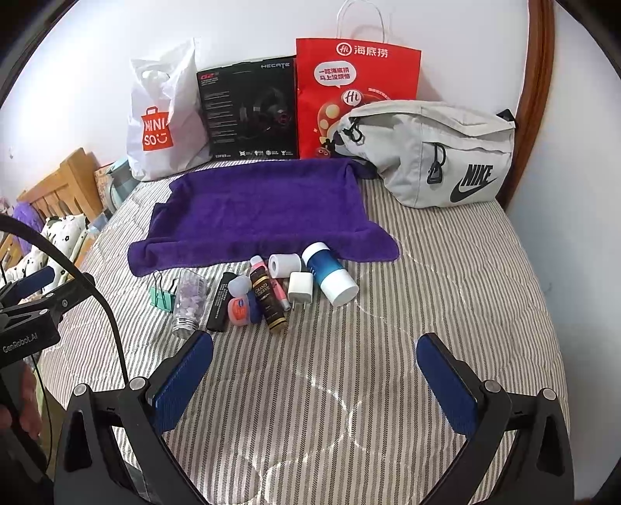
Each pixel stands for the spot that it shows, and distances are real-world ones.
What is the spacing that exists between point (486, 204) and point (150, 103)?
75.2 cm

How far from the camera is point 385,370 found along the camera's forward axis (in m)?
0.224

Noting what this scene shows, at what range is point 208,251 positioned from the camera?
0.295 metres

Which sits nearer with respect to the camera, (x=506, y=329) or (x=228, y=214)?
(x=506, y=329)

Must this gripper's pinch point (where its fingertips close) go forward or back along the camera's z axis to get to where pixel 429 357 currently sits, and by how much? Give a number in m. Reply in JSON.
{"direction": "back", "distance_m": 0.036}

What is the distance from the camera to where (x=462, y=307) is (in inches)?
10.52

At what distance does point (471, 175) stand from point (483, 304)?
0.729ft

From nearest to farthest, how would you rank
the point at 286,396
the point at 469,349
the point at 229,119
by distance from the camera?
the point at 286,396 < the point at 469,349 < the point at 229,119

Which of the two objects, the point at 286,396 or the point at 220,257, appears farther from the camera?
the point at 220,257

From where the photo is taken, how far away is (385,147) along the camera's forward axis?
34.0 centimetres

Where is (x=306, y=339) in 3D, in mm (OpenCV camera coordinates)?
(-10, 80, 249)

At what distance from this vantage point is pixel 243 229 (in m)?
0.349

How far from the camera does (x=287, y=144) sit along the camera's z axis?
0.468 meters

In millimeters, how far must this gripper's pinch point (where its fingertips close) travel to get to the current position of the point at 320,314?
141

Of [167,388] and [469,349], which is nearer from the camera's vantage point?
[167,388]

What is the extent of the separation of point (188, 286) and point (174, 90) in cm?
41.4

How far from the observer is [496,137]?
12.62 inches

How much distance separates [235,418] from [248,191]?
1.194 ft

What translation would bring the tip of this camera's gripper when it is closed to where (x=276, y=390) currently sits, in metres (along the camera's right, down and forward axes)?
(-0.040, 0.089, 0.083)

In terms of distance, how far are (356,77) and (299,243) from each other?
0.320 metres

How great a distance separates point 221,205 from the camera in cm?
38.8

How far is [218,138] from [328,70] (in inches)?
11.30

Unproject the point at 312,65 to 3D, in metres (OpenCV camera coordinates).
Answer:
(-0.005, -0.350, 0.313)

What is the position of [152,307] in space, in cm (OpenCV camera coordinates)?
(-22.5, 5.9, 27.0)

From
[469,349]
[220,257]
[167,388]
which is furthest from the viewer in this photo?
[220,257]

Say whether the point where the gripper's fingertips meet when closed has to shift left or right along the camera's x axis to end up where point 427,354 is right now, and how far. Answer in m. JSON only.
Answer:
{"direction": "right", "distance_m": 0.050}

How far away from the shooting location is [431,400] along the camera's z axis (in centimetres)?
19.9
